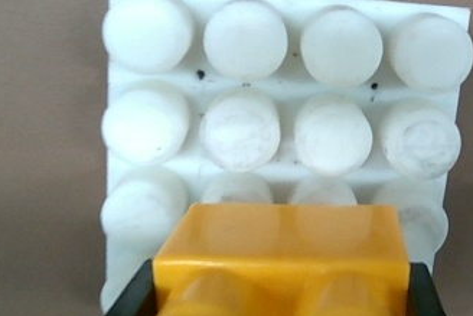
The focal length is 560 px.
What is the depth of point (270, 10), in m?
0.177
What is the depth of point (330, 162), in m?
0.186
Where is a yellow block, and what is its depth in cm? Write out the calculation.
Position in the image: (292, 292)
Edges: (161, 308), (404, 310)
Apparent span = √((404 − 161)² + (310 − 308)²) = 243 px
Physical span ≈ 5.8 cm
Depth = focal length × physical span ÷ apparent span = 560 × 5.8 ÷ 243 = 13.4 cm
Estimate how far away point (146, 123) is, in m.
0.179
